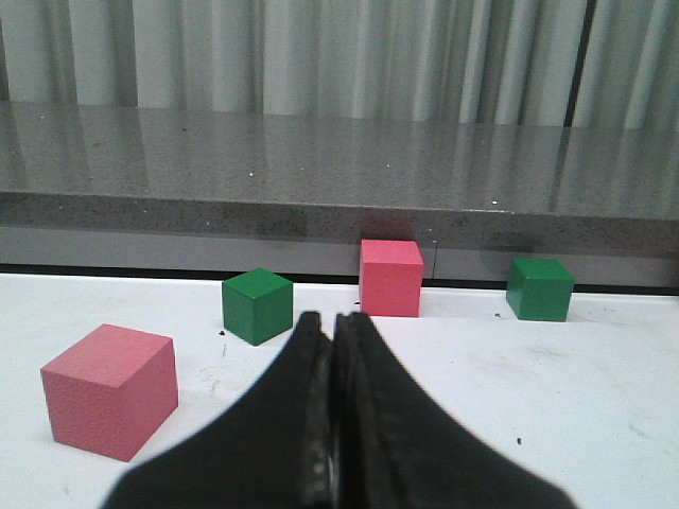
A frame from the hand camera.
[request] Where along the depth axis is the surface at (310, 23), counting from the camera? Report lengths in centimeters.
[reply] around 110.9 cm
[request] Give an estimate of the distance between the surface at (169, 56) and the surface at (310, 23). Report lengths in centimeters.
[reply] around 30.7 cm
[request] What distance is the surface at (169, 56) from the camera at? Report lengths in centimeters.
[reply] around 111.1 cm
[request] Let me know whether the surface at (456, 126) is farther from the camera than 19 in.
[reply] yes
